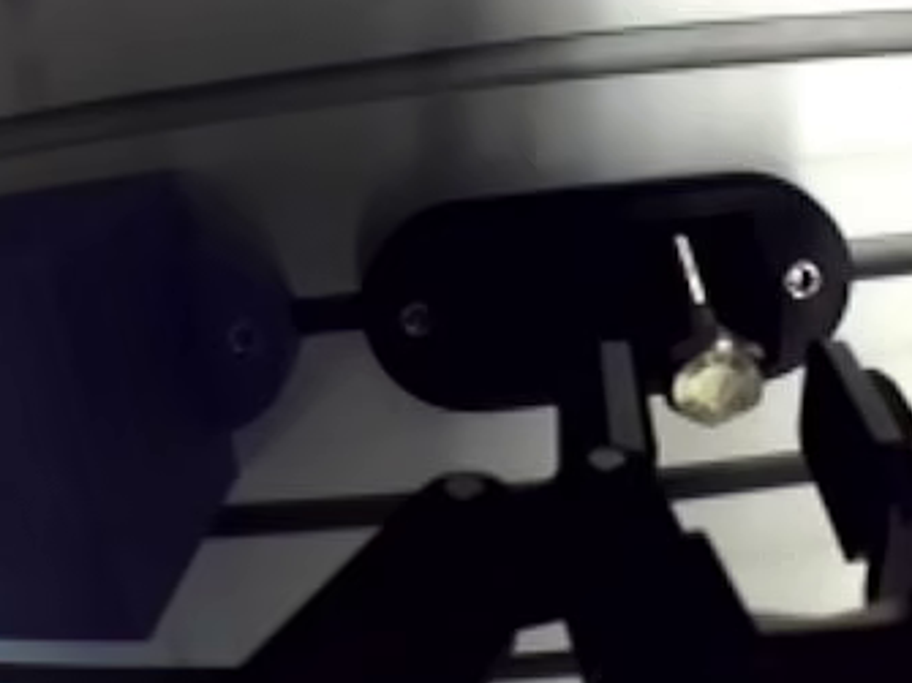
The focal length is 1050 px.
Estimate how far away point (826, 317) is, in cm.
21.7
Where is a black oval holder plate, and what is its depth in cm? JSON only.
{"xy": [518, 276], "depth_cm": 21.4}
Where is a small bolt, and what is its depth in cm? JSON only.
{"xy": [804, 273], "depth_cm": 21.7}
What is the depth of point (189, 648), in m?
0.26
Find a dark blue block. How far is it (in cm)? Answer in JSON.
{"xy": [17, 355], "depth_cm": 15.7}
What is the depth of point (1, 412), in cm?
16.0
